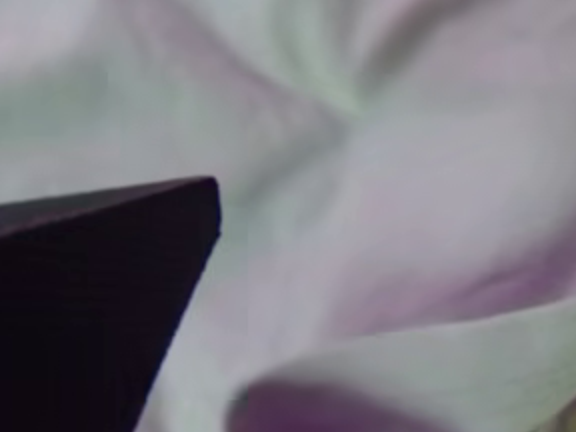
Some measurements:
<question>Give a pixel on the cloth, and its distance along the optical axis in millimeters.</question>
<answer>(281, 31), 152 millimeters</answer>
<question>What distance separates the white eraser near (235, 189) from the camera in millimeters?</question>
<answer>not visible</answer>
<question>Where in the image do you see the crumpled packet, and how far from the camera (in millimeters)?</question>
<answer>no crumpled packet visible</answer>
